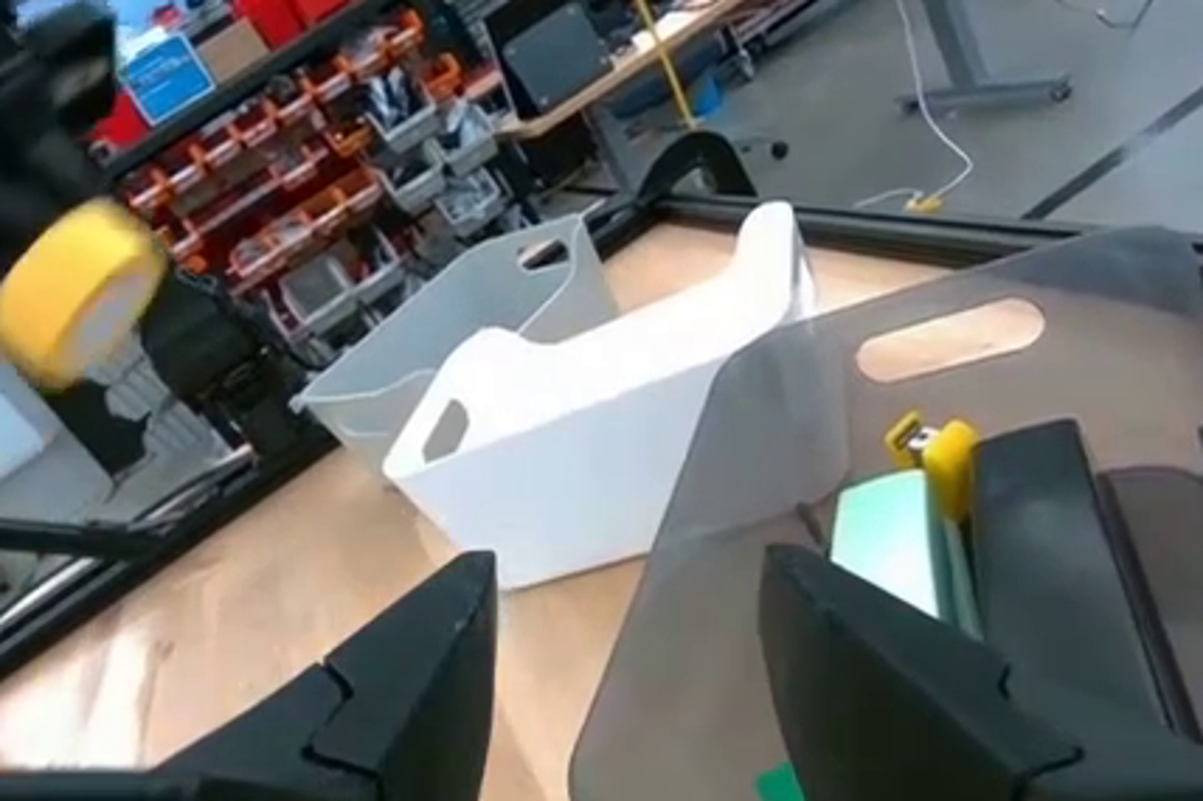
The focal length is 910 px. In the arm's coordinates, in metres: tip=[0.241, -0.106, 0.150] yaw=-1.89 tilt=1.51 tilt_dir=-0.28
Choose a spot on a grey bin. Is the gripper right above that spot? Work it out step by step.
Grey bin: at (1198, 569)
Going straight down, the gripper lands: below the picture
Gap right in the picture ≈ 0.110 m
Gap up in the picture ≈ 0.116 m
Picture right, in the arm's axes = (cos(yaw), sin(yaw)) = (cos(-1.89), sin(-1.89)) = (-0.314, -0.949)
Picture up, in the arm's axes = (-sin(yaw), cos(yaw)) = (0.949, -0.314)
Move = gap right × picture right + gap up × picture up = 0.110 × (-0.314, -0.949) + 0.116 × (0.949, -0.314) = (0.076, -0.141) m
Goal = tip + move = (0.241, -0.106) + (0.076, -0.141) = (0.317, -0.247) m
Length of the move = √(0.076² + (-0.141)²) = 0.160 m
Lined up (within 0.02 m)? 0.160 ≥ 0.02, so no
